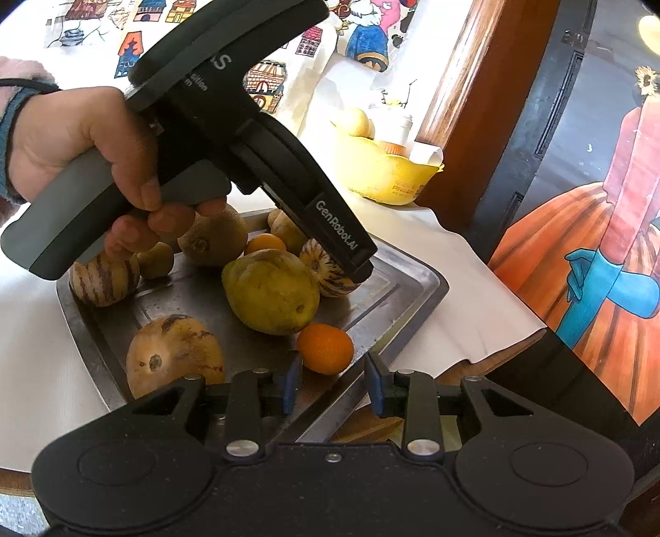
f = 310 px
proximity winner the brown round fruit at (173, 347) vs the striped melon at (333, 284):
the brown round fruit
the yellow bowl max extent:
16 cm
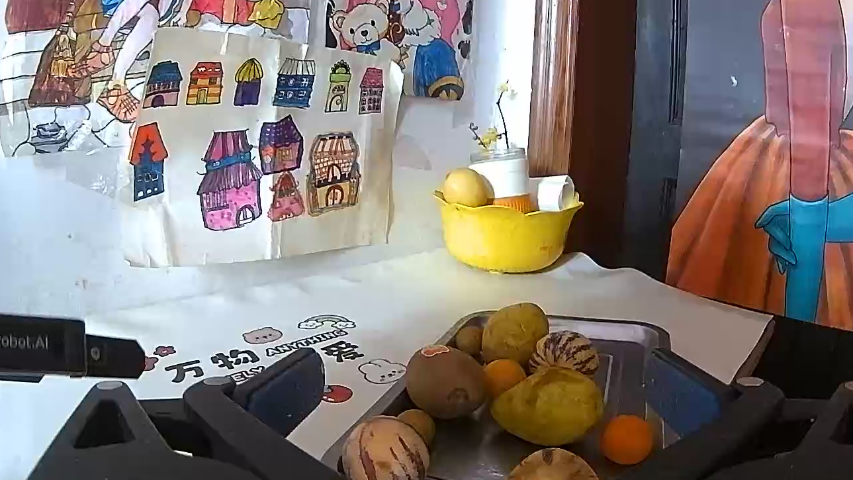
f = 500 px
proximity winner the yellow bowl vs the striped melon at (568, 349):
the striped melon
